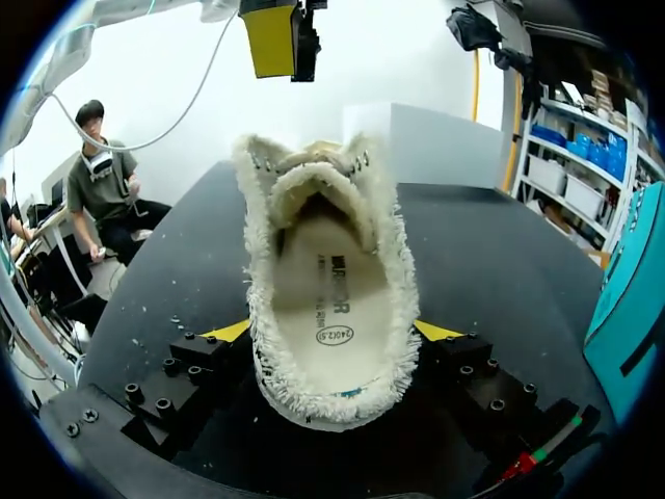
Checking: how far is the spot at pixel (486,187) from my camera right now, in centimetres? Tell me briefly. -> In this image, the depth of the spot at pixel (486,187) is roughly 39.5 cm.
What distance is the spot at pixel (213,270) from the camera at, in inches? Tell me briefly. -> The range from the camera to the spot at pixel (213,270) is 6.4 in.
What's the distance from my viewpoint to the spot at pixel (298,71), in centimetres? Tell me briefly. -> Looking through the camera, the spot at pixel (298,71) is about 14.4 cm away.
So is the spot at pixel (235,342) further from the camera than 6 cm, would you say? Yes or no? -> yes
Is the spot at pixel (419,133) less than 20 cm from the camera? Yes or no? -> no
